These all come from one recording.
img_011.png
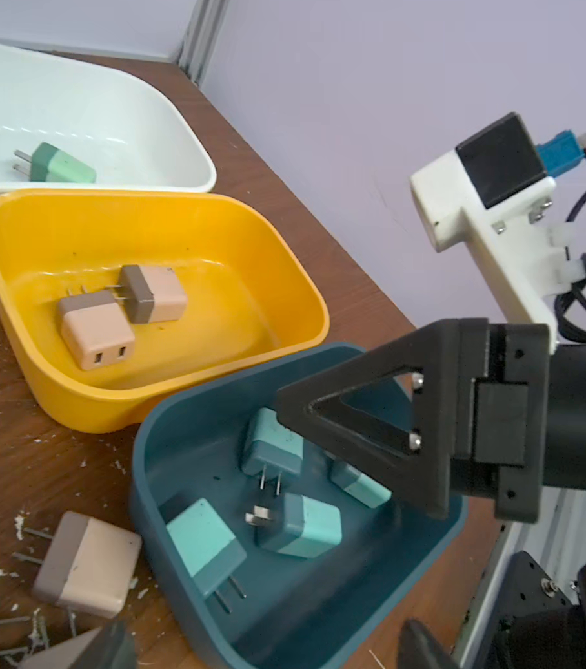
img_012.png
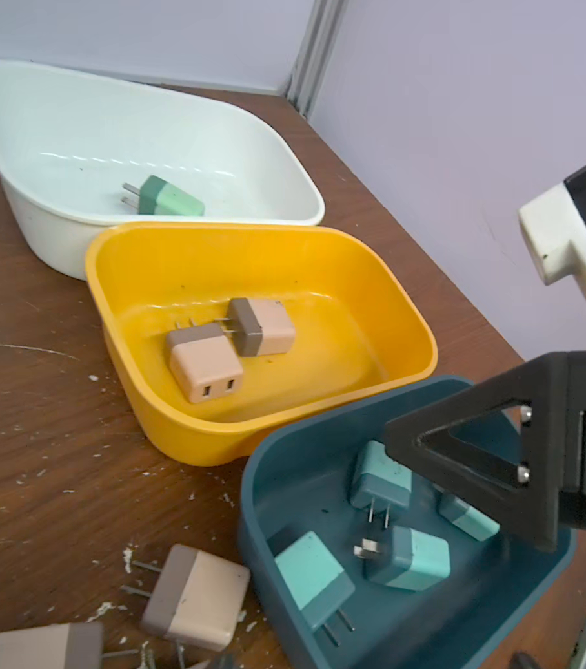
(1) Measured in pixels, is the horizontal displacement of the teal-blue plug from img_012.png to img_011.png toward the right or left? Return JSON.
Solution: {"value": "left"}
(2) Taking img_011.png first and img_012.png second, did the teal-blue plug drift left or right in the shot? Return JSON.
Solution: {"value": "right"}
